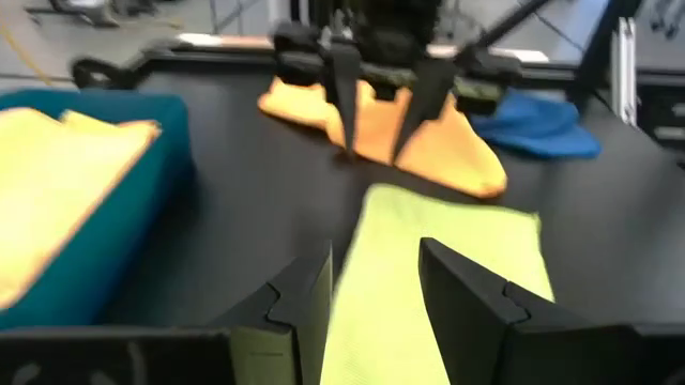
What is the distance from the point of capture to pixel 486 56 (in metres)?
0.248

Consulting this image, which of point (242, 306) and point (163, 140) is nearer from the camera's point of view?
point (242, 306)

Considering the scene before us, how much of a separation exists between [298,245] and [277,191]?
0.242ft

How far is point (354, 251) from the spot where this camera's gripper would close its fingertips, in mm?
176

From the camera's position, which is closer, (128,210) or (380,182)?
(128,210)

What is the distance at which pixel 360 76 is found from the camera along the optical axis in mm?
274

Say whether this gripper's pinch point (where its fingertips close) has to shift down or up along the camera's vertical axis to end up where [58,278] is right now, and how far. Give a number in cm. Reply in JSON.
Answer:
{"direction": "down", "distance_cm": 3.0}

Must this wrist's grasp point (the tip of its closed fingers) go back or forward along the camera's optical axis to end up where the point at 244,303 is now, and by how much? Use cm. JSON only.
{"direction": "back", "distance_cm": 4.4}

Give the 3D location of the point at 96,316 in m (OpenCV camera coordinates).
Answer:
(-0.173, 0.084, 0.239)

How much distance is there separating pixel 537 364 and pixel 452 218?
274 millimetres

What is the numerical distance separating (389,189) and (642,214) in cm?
24.3

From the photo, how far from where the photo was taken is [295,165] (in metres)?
0.376

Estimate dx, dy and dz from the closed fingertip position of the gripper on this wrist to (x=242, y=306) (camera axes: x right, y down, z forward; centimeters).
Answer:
(-2.9, 0.1, -4.6)

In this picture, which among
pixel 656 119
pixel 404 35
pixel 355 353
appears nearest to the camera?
pixel 355 353

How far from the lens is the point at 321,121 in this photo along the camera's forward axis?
417 millimetres

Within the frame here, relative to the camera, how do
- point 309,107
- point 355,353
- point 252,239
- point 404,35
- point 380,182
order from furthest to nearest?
point 309,107 > point 380,182 > point 252,239 > point 404,35 > point 355,353

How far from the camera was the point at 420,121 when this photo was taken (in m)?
0.244

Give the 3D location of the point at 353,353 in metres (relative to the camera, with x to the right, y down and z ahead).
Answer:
(0.005, 0.100, 0.219)

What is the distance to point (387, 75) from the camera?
10.60 inches

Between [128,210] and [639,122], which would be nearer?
[128,210]

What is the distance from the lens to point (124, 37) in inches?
124.59

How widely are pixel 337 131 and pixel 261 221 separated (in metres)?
0.135

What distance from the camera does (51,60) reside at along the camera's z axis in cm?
276.5

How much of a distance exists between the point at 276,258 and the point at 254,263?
1.8 centimetres

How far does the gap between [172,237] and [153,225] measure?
0.088ft

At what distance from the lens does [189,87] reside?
0.520 metres

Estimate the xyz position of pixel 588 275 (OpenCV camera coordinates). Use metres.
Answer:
(0.193, 0.063, 0.273)
